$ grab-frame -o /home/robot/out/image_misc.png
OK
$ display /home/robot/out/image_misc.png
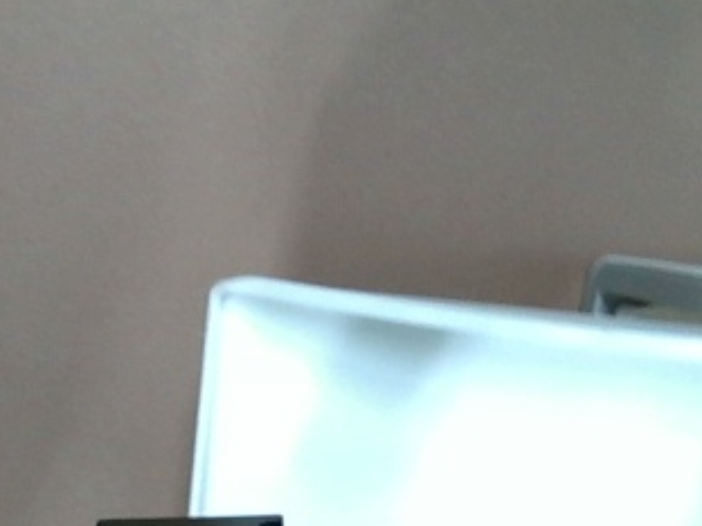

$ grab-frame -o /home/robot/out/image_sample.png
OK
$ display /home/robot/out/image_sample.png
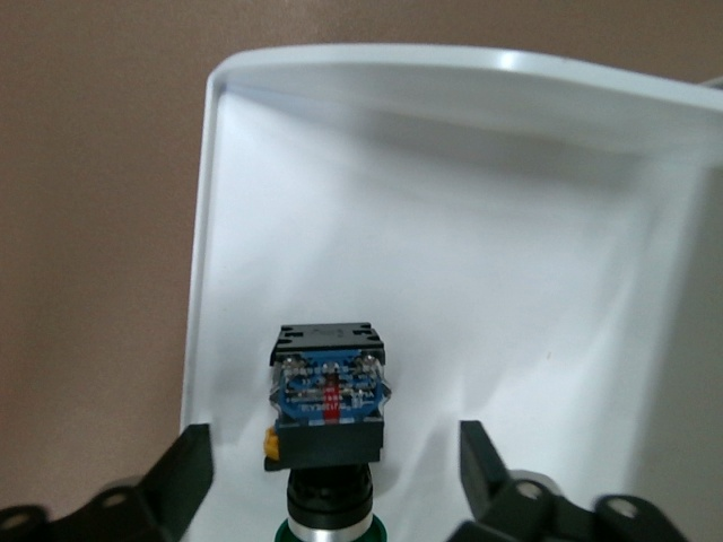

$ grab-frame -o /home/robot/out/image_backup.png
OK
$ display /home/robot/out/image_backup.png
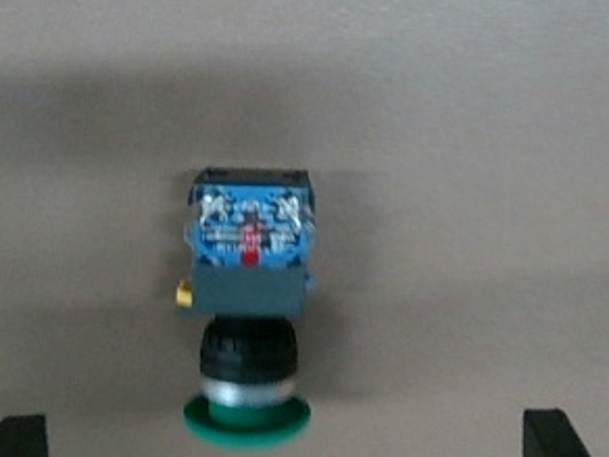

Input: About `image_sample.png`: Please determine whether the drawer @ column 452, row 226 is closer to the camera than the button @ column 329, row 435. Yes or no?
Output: No
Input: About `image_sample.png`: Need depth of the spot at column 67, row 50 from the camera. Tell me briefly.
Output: About 19.6 cm.
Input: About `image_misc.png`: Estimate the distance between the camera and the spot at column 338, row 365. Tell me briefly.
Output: 24.9 cm.
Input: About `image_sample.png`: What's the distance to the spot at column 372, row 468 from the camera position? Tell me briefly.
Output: 17.4 cm from the camera.
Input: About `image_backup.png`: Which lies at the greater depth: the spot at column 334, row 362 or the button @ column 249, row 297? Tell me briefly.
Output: I'd go with the spot at column 334, row 362.
